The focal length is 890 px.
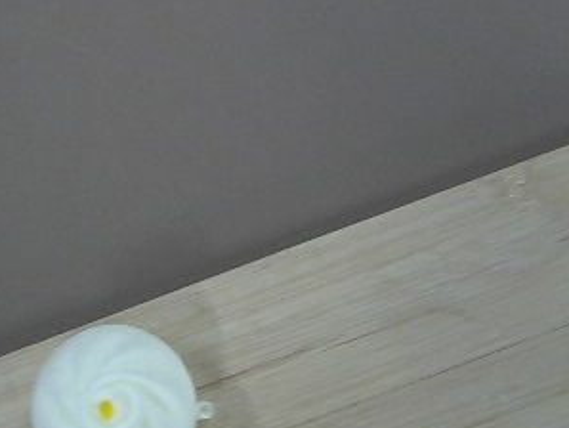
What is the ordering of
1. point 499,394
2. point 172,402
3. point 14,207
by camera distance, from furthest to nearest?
point 14,207 → point 499,394 → point 172,402

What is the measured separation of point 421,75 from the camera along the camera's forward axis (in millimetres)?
380

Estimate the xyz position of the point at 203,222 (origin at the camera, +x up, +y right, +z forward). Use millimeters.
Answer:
(-4, -34, 371)

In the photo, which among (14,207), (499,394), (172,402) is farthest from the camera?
(14,207)

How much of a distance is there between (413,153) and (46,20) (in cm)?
17.1

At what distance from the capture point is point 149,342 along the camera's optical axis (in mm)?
322

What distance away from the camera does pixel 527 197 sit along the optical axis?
0.358m

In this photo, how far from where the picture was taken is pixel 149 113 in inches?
14.91

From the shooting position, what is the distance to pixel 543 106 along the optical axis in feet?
1.238

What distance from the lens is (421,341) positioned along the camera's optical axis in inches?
13.77

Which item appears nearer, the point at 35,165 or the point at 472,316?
the point at 472,316

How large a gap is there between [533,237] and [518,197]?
0.055 feet

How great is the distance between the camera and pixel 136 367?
12.36 inches

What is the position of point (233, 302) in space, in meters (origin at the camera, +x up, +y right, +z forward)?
(-0.035, -0.020, 0.353)

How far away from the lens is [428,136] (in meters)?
0.376

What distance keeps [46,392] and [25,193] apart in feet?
0.307

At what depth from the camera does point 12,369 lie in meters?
0.350

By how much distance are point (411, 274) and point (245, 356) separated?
7.2cm

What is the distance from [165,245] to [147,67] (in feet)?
0.257

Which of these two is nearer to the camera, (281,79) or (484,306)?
(484,306)

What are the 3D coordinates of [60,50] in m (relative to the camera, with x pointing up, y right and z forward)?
(0.072, -0.099, 0.383)

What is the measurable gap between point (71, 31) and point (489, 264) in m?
0.203

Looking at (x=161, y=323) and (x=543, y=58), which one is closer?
(x=161, y=323)
